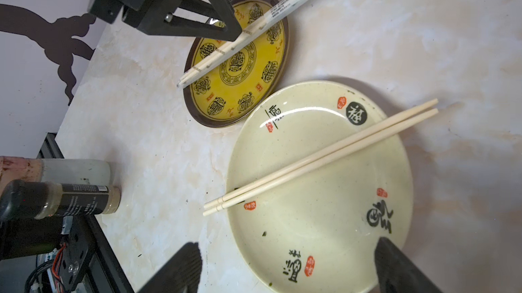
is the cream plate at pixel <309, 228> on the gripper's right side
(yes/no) Yes.
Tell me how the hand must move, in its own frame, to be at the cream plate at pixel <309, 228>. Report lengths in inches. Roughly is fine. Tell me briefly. Move 1 in right, 2 in down and 2 in forward.
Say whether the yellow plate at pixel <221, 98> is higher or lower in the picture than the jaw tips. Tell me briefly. The yellow plate at pixel <221, 98> is higher in the picture.
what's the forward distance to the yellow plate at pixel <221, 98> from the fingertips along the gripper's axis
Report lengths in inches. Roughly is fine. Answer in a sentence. Only counting the approach direction, the yellow plate at pixel <221, 98> is forward of the fingertip plane by 7 in.
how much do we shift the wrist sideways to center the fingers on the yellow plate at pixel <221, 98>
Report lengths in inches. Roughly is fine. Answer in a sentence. The left/right gap between the gripper fingers and the yellow plate at pixel <221, 98> measures 3 in left.
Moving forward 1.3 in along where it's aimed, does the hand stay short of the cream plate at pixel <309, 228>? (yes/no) Yes.
